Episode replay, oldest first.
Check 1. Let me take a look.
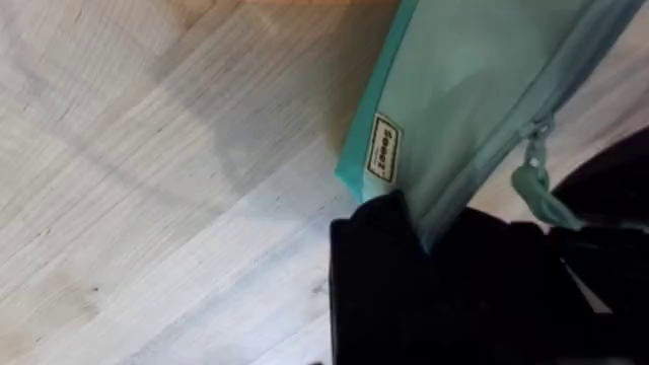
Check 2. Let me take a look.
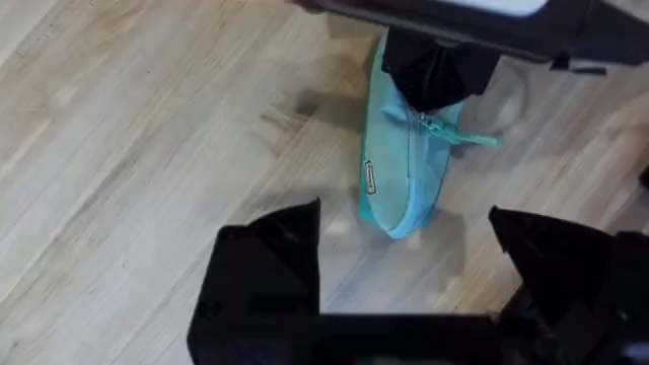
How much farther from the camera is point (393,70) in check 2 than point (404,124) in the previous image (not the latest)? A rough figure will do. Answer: 137 mm
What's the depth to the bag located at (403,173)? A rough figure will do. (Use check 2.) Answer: 326 mm
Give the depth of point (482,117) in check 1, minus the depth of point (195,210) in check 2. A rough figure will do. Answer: -264 mm
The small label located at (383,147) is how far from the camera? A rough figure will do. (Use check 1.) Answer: 189 mm
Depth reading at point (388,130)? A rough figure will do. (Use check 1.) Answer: 186 mm
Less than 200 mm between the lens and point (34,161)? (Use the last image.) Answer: no
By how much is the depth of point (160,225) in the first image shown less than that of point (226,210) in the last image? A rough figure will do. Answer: 162 mm
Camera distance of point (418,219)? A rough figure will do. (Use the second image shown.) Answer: 346 mm
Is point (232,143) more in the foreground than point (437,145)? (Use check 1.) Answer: no
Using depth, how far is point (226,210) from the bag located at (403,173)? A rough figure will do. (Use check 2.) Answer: 200 mm
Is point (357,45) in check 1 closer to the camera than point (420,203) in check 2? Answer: yes
